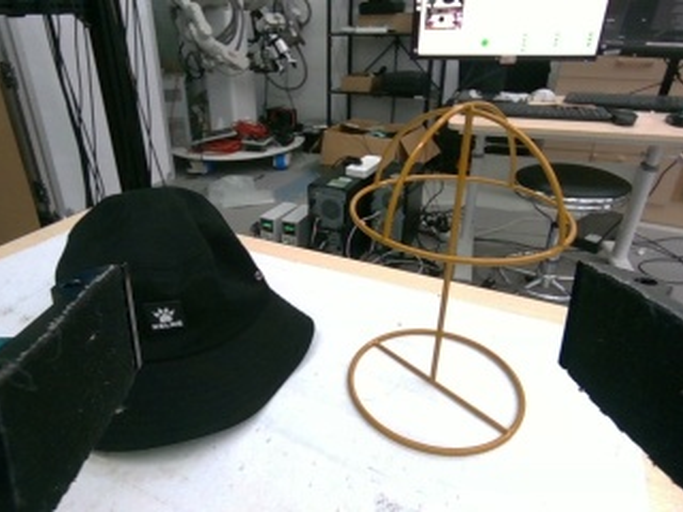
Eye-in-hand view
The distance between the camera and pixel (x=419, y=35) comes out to 5.4 feet.
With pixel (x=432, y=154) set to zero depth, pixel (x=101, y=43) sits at -5.1 feet.
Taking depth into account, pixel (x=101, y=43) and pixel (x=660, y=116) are 5.5 feet apart.
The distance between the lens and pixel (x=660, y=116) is 4.9 feet.
